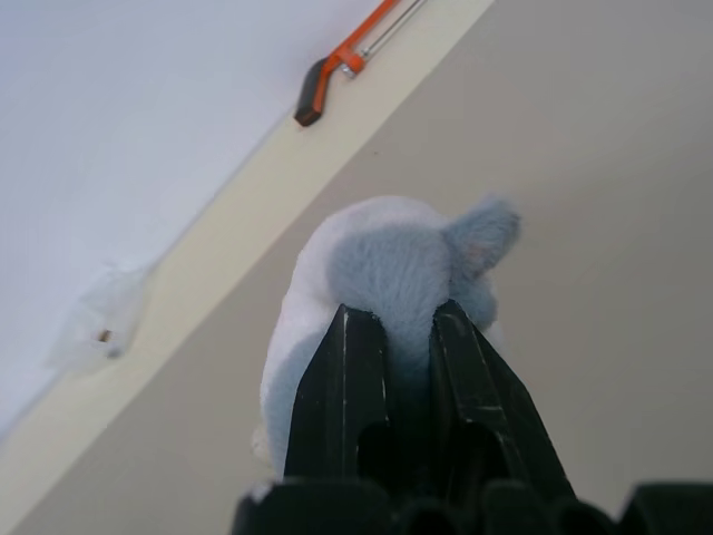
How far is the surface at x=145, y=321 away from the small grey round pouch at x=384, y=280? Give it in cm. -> 49.8
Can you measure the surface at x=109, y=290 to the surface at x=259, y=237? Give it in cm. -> 26.5
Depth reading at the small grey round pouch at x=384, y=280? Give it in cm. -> 8.4
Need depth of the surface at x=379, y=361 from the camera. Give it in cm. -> 6.9
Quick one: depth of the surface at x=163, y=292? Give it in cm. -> 52.2
